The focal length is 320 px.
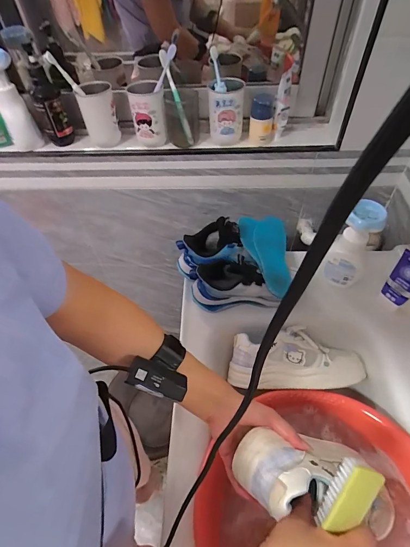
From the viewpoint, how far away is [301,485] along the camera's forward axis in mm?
341

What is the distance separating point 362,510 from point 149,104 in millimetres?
738

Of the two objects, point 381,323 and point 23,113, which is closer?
point 381,323

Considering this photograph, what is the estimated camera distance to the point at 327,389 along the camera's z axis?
22.31 inches

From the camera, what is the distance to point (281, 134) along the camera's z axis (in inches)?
29.81

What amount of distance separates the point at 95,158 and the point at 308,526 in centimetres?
78.2

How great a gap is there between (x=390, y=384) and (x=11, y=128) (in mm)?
962

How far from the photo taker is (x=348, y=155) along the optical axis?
740 millimetres

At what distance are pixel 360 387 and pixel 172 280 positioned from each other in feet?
2.168

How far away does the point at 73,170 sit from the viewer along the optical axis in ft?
2.563

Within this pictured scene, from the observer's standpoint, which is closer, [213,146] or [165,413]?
[213,146]

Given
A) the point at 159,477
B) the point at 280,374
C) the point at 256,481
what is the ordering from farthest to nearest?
1. the point at 159,477
2. the point at 280,374
3. the point at 256,481

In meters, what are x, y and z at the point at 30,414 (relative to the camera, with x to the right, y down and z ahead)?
(-0.129, 0.104, 0.235)

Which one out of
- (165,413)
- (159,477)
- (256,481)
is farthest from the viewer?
(165,413)

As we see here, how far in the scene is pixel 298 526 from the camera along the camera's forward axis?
1.067 feet

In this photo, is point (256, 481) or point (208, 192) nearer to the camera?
point (256, 481)

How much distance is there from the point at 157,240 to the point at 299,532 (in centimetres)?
76.8

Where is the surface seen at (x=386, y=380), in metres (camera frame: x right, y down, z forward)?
(0.348, 0.205, 0.609)

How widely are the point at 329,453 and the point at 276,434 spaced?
0.352ft

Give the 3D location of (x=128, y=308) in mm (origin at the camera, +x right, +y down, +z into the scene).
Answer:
(-98, 44, 408)

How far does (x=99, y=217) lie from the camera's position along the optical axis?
0.889m

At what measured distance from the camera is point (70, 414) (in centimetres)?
27.0

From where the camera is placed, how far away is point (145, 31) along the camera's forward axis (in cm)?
120.0
